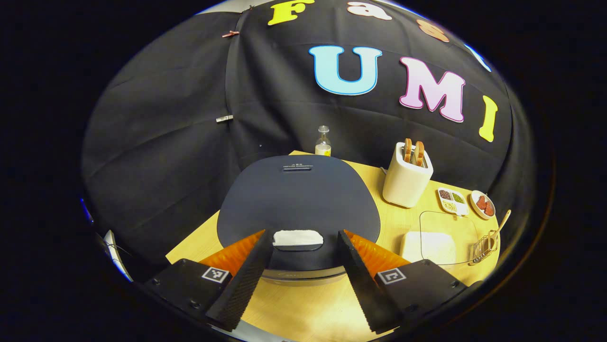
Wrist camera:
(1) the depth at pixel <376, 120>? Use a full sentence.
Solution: The depth of pixel <376, 120> is 56.5 cm.
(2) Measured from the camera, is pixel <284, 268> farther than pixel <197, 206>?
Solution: no
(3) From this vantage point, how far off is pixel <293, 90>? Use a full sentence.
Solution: The distance from the camera to pixel <293, 90> is 62.4 cm.
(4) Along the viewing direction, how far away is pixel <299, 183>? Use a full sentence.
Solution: The estimated depth of pixel <299, 183> from the camera is 21.8 cm.
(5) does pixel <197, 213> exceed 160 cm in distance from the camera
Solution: no
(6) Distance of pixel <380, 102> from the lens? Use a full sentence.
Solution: The distance from the camera to pixel <380, 102> comes out to 51.7 cm.
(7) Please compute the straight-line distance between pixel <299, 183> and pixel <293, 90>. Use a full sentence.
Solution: The real-world distance between pixel <299, 183> and pixel <293, 90> is approximately 62.2 cm.
